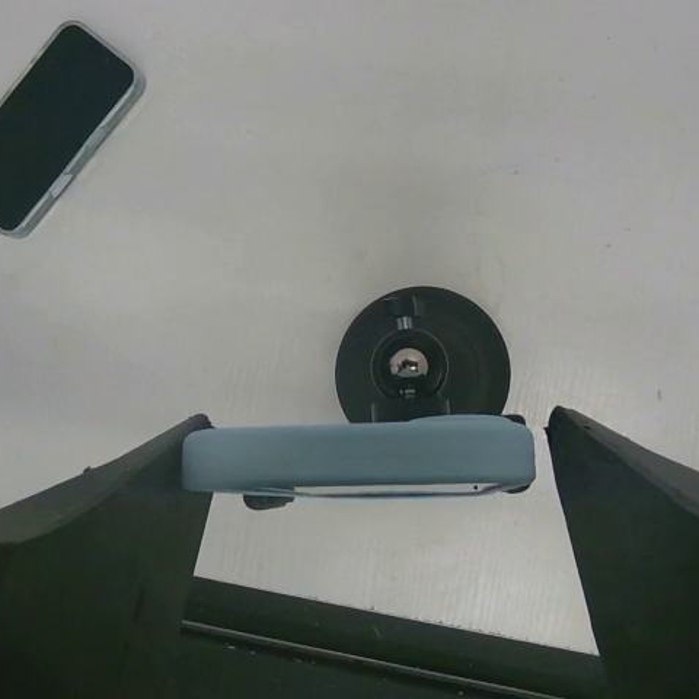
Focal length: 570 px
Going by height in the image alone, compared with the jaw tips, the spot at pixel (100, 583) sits lower.
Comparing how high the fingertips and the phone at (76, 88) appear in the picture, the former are lower.
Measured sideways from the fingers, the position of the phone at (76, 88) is 217mm to the left.
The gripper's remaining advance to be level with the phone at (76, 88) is 315mm.
